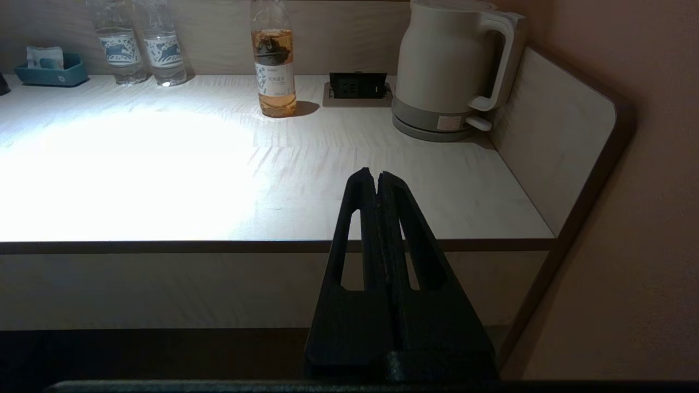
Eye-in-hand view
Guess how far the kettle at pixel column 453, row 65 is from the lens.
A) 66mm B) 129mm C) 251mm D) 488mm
D
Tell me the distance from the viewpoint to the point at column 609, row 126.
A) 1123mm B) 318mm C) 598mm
B
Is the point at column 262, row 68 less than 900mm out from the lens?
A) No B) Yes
B
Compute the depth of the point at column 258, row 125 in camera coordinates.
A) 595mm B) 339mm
A
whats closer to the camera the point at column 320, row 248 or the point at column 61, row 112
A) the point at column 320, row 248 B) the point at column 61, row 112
A
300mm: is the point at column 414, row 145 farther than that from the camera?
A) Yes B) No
A
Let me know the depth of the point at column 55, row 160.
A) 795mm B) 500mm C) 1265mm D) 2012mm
B
